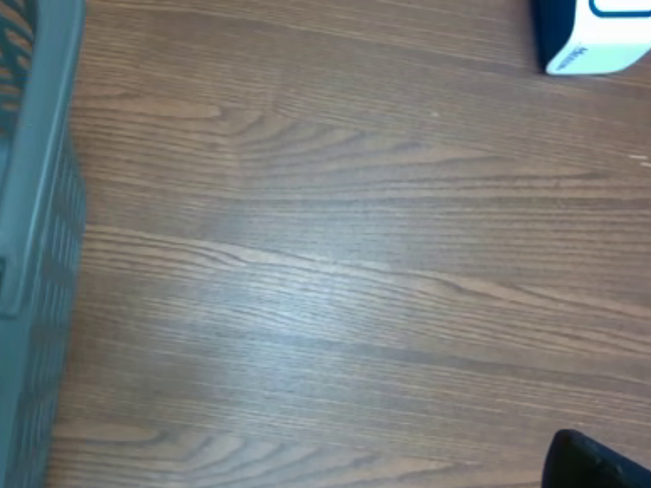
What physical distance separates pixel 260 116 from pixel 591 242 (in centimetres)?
33.2

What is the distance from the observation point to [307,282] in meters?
0.479

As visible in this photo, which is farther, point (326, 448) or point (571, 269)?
point (571, 269)

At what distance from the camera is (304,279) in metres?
0.479

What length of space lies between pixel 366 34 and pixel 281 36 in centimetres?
8.2

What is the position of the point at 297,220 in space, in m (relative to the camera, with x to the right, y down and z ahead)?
(-0.026, -0.021, 0.486)

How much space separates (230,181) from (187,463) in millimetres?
242

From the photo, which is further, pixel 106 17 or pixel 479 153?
pixel 479 153

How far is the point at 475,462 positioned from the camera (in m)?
0.488

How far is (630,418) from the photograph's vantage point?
0.529m

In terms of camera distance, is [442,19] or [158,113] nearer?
[158,113]

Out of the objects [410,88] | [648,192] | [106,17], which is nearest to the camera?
[106,17]

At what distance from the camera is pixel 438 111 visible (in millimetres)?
537

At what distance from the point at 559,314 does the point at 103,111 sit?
45.2 cm

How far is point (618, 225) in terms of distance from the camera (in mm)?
560

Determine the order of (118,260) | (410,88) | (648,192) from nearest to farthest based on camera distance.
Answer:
1. (118,260)
2. (410,88)
3. (648,192)

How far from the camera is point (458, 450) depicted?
0.486 m

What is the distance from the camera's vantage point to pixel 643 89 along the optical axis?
23.34 inches

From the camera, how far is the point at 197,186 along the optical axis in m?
0.470

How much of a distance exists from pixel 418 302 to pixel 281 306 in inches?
4.88

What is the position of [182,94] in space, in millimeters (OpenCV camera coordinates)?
(-129, -134, 481)

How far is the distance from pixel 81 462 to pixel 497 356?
370 mm

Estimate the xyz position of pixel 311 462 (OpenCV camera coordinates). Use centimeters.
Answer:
(-1.3, 18.4, 45.4)
